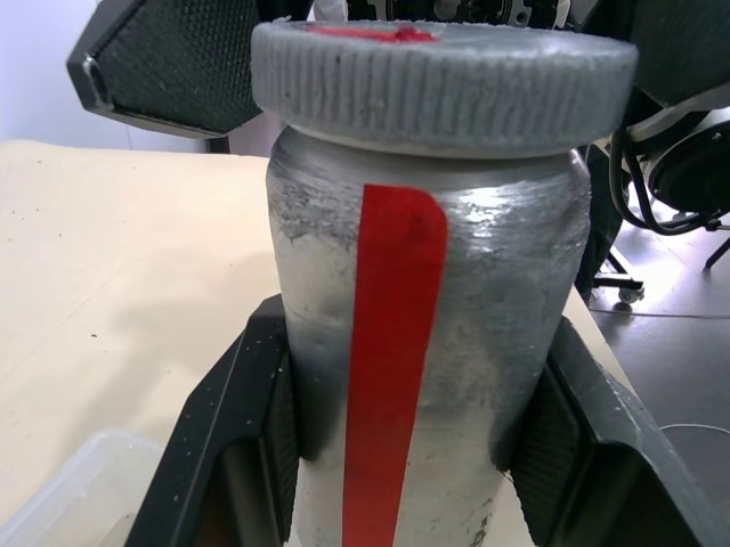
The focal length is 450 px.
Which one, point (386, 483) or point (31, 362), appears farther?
point (31, 362)

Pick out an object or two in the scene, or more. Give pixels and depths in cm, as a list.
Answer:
- frosted silver-grey jar (422,343): 5.8 cm

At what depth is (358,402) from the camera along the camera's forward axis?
0.209ft

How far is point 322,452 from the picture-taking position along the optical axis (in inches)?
2.87

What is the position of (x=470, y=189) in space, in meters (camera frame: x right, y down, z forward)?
(0.013, -0.010, 0.054)

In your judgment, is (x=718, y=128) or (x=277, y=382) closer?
(x=277, y=382)

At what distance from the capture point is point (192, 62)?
6.6 centimetres

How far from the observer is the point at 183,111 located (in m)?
0.07

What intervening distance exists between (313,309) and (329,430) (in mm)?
21

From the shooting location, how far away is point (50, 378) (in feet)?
0.92

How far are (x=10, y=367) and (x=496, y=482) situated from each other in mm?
328

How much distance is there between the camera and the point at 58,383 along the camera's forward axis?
0.28 metres

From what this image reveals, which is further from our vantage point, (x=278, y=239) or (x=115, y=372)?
(x=115, y=372)

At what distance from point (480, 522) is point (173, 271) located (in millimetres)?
361

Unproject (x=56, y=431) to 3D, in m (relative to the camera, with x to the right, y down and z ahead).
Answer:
(-0.169, 0.085, 0.242)

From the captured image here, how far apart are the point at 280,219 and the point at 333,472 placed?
0.04 metres

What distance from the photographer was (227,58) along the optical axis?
0.230 ft

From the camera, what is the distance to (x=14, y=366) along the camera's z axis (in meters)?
0.29
